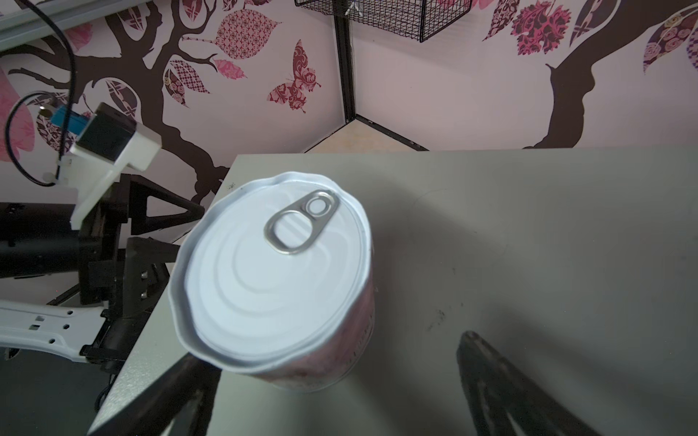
From the viewpoint of this photo, the surface at 436,277 is 140 mm away.
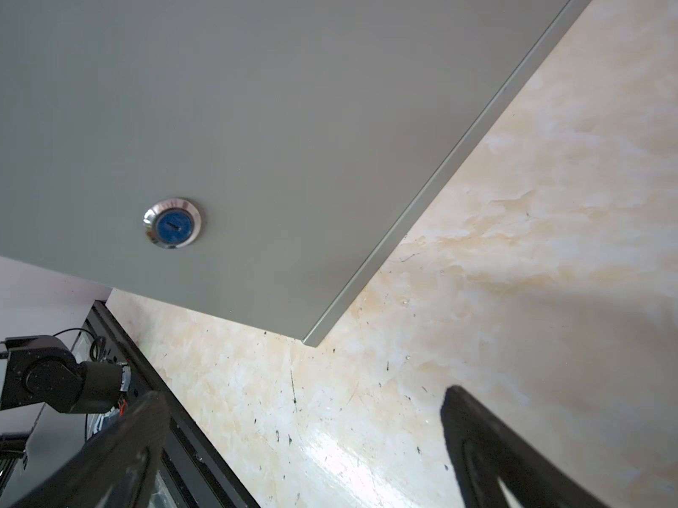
From the viewpoint of this photo, the surface at 103,54 is 86 mm away.
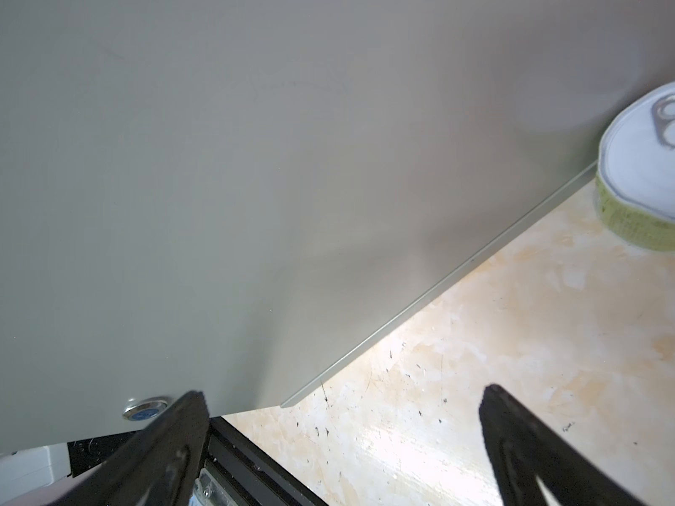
From the viewpoint of this photo, the surface at 288,183 is 108 mm away.
